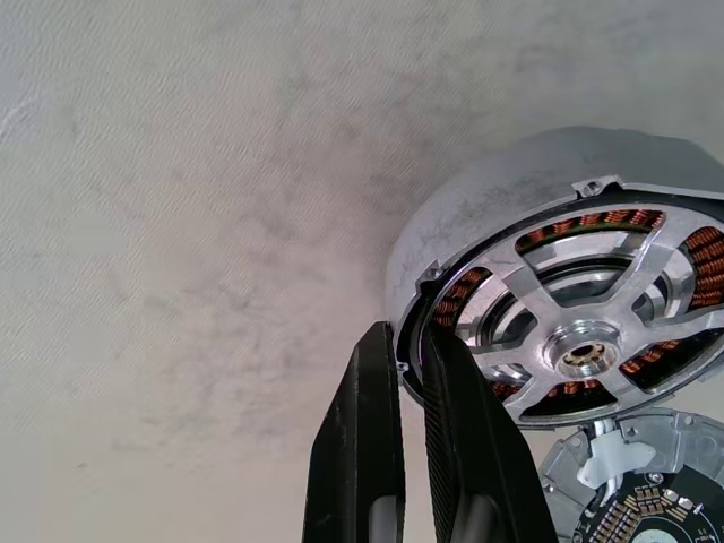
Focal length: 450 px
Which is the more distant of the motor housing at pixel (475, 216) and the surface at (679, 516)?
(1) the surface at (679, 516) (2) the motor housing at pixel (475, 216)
1

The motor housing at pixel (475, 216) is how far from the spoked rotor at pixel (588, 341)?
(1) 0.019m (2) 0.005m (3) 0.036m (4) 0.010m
3

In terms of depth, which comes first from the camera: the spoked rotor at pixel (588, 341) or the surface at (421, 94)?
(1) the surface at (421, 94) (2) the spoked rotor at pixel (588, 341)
2

